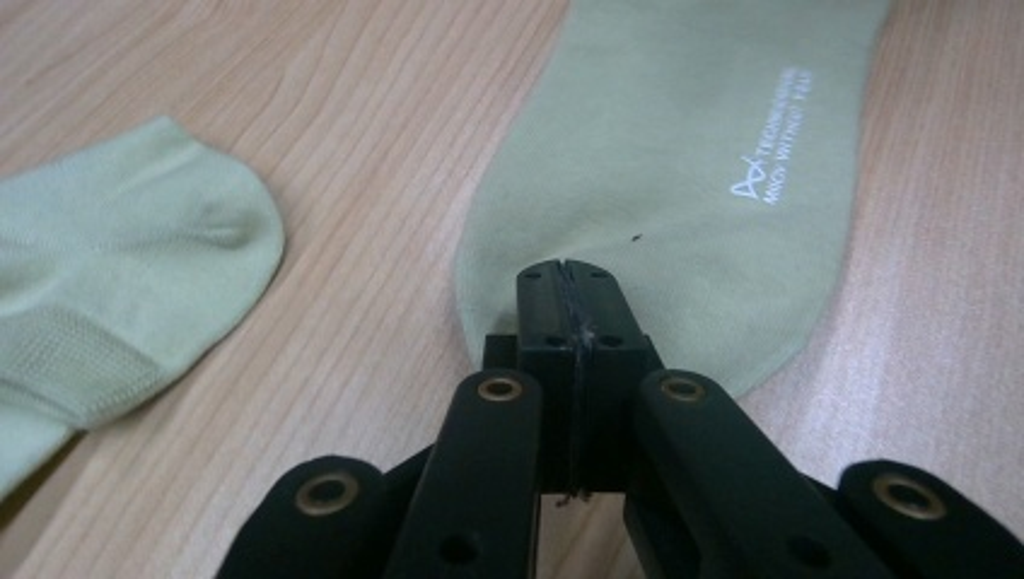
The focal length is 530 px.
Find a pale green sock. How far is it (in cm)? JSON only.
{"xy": [670, 174], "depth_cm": 10.9}
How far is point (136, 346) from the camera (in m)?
0.122
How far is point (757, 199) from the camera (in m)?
0.102
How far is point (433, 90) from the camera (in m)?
0.154
